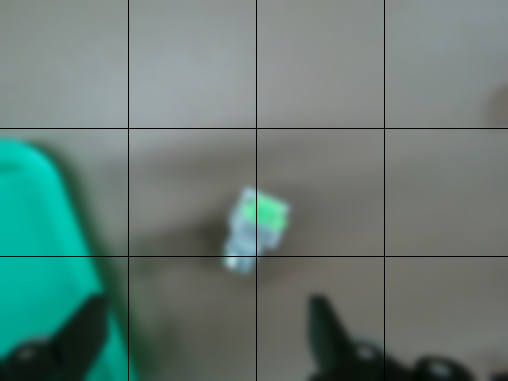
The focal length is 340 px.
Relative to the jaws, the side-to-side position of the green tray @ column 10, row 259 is 168 mm to the left.
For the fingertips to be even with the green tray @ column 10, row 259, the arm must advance 106 mm.
